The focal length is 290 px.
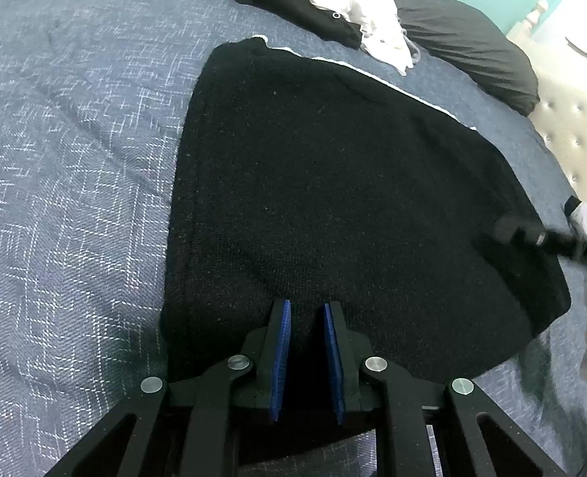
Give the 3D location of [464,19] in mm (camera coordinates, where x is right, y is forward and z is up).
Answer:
(528, 578, 686)

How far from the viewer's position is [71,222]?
0.11 meters

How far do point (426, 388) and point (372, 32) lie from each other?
0.57 metres

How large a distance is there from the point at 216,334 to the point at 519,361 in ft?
0.89

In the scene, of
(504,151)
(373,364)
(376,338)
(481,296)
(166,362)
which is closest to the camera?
(373,364)

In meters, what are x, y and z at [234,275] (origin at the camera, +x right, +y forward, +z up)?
(-0.027, 0.126, -0.017)

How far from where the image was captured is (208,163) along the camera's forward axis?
14.6cm

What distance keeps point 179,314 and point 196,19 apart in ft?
1.01

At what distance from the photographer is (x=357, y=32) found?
0.37m

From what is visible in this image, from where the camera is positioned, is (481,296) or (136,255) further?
(481,296)

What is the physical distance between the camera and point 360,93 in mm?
251

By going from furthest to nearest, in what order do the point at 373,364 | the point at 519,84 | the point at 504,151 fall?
the point at 519,84, the point at 504,151, the point at 373,364

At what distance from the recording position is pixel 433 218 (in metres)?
0.21

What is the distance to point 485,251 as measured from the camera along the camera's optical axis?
0.22m

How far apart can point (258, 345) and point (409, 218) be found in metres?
0.15

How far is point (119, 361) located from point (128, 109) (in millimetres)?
146

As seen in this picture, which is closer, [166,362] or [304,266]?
[166,362]

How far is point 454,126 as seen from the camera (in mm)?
318

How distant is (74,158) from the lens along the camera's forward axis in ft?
0.39

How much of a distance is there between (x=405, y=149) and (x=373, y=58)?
0.27 meters

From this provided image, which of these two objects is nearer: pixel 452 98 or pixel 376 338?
pixel 376 338

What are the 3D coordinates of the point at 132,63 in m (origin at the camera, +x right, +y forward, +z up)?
(-0.129, 0.169, 0.137)

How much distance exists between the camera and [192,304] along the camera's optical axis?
11.4 centimetres
